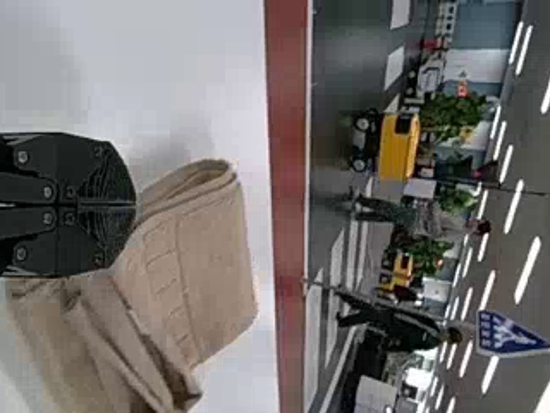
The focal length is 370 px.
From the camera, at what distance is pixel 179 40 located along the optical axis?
12.52 inches

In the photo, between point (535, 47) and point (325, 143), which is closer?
point (325, 143)

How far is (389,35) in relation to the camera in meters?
5.997

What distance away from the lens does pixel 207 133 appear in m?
0.380

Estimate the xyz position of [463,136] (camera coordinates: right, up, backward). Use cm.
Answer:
(422.8, 156.9, -851.4)

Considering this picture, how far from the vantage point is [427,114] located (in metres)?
8.662

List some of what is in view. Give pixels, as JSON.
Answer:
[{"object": "towel", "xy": [205, 267]}]

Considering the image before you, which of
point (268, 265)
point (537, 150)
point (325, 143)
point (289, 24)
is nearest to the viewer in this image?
point (268, 265)

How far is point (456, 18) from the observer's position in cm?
1278.4

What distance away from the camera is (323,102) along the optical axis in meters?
3.443

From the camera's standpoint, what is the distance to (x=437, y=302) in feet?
43.716

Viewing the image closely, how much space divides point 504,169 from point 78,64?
1144.1cm

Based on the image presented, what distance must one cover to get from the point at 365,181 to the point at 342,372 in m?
4.087

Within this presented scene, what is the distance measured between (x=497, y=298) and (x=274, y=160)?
739.2cm

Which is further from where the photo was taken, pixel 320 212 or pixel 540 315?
pixel 540 315

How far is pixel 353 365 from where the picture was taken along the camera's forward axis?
8.908 metres

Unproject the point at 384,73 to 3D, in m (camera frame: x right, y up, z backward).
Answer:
(1.787, 2.193, -6.172)

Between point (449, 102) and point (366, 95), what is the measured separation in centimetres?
471.1
